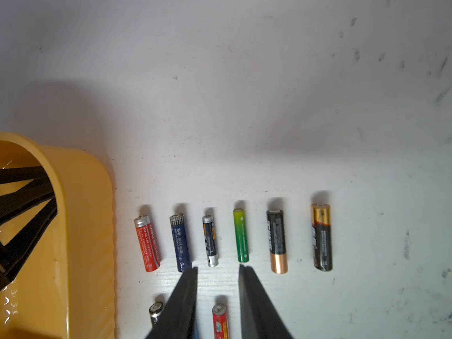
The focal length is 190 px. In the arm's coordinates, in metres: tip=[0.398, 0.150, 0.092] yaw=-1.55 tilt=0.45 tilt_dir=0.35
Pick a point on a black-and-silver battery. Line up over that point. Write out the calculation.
Black-and-silver battery: pixel (208, 227)
Where the gripper would land: (229, 225)
Error right in the picture ≈ -0.017 m
Error up in the picture ≈ -0.001 m
Picture right, in the arm's axes = (cos(yaw), sin(yaw)) = (cos(-1.55), sin(-1.55)) = (0.021, -1.000)
Picture up, in the arm's axes = (-sin(yaw), cos(yaw)) = (1.000, 0.021)
Move = error right × picture right + error up × picture up = -0.017 × (0.021, -1.000) + (-0.001) × (1.000, 0.021) = (-0.001, 0.017) m
Goal = tip + move = (0.398, 0.150) + (-0.001, 0.017) = (0.397, 0.167) m
Distance to move = √((-0.001)² + 0.017²) = 0.017 m
Lined up already (within 0.02 m)? 0.017 < 0.02, so yes
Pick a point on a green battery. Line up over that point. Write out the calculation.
Green battery: pixel (242, 251)
Where the gripper would land: (229, 225)
Error right in the picture ≈ 0.013 m
Error up in the picture ≈ -0.018 m
Picture right, in the arm's axes = (cos(yaw), sin(yaw)) = (cos(-1.55), sin(-1.55)) = (0.021, -1.000)
Picture up, in the arm's axes = (-sin(yaw), cos(yaw)) = (1.000, 0.021)
Move = error right × picture right + error up × picture up = 0.013 × (0.021, -1.000) + (-0.018) × (1.000, 0.021) = (-0.018, -0.013) m
Goal = tip + move = (0.398, 0.150) + (-0.018, -0.013) = (0.380, 0.137) m
Distance to move = √((-0.018)² + (-0.013)²) = 0.022 m
Lined up already (within 0.02 m)? 0.022 ≥ 0.02, so no
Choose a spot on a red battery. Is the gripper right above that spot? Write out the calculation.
Red battery: pixel (145, 228)
Where the gripper would land: (229, 225)
Error right in the picture ≈ -0.076 m
Error up in the picture ≈ -0.004 m
Picture right, in the arm's axes = (cos(yaw), sin(yaw)) = (cos(-1.55), sin(-1.55)) = (0.021, -1.000)
Picture up, in the arm's axes = (-sin(yaw), cos(yaw)) = (1.000, 0.021)
Move = error right × picture right + error up × picture up = -0.076 × (0.021, -1.000) + (-0.004) × (1.000, 0.021) = (-0.006, 0.076) m
Goal = tip + move = (0.398, 0.150) + (-0.006, 0.076) = (0.392, 0.226) m
Distance to move = √((-0.006)² + 0.076²) = 0.076 m
Lined up (within 0.02 m)? 0.076 ≥ 0.02, so no
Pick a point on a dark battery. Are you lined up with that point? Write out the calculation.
Dark battery: pixel (321, 239)
Where the gripper would land: (229, 225)
Error right in the picture ≈ 0.074 m
Error up in the picture ≈ -0.004 m
Picture right, in the arm's axes = (cos(yaw), sin(yaw)) = (cos(-1.55), sin(-1.55)) = (0.021, -1.000)
Picture up, in the arm's axes = (-sin(yaw), cos(yaw)) = (1.000, 0.021)
Move = error right × picture right + error up × picture up = 0.074 × (0.021, -1.000) + (-0.004) × (1.000, 0.021) = (-0.002, -0.074) m
Goal = tip + move = (0.398, 0.150) + (-0.002, -0.074) = (0.396, 0.076) m
Distance to move = √((-0.002)² + (-0.074)²) = 0.074 m
Lined up (within 0.02 m)? 0.074 ≥ 0.02, so no
